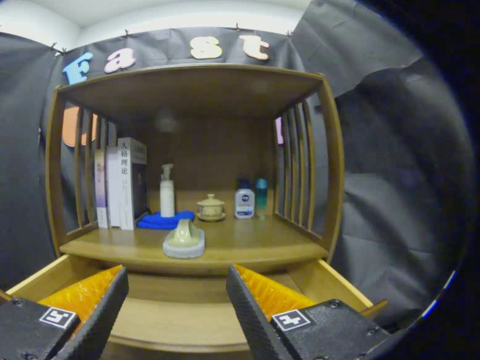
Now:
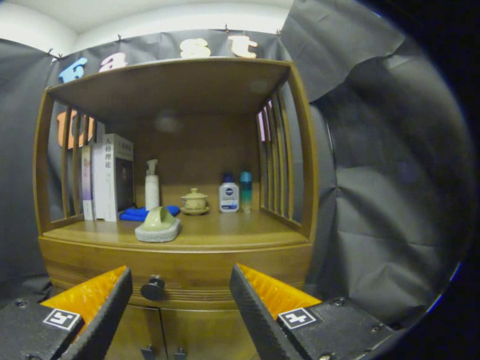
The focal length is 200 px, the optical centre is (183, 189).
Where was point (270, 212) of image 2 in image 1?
[286, 220]
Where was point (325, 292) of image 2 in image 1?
hidden
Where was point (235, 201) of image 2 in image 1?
[250, 208]
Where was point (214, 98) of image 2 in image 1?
[236, 103]
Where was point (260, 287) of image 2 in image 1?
on the gripper
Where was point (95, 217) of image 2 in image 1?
[109, 225]
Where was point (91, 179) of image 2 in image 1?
[106, 185]
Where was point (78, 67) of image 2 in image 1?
[84, 62]
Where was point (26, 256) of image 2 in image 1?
[30, 257]
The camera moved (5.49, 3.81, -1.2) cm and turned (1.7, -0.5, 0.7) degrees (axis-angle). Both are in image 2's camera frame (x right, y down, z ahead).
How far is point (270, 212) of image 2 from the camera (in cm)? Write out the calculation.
Match in image 1: (286, 220)
Lens distortion: too large to triangulate
Estimated depth: about 50.4 cm
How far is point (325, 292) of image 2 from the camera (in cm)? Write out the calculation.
Match in image 1: hidden, so can't triangulate
Estimated depth: about 68.1 cm
